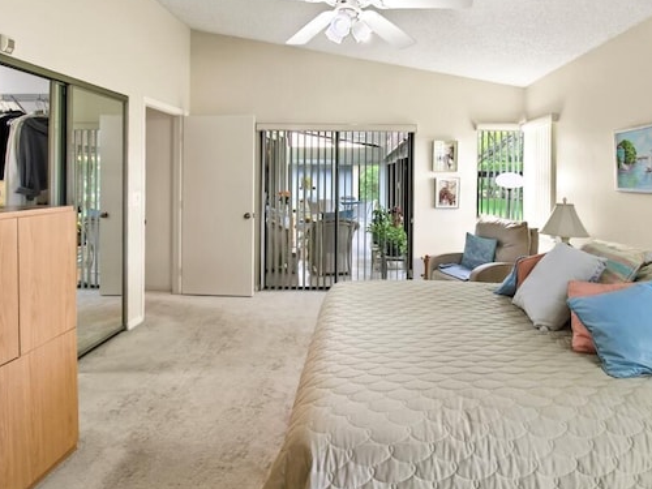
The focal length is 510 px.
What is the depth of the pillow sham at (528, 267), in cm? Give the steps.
Edge pixels: (544, 253), (517, 287)
Real span ≈ 23.7 cm
Span in pixels = √((544 - 517)² + (287 - 253)²) = 43 px
Distance from the camera = focal length · real span / span in pixels = 510 · 23.7 / 43 = 281.1 cm
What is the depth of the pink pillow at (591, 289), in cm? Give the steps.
Edge pixels: (594, 282), (594, 353)
Real span ≈ 28.1 cm
Span in pixels = 353 - 282 = 71 px
Distance from the camera = focal length · real span / span in pixels = 510 · 28.1 / 71 = 201.8 cm
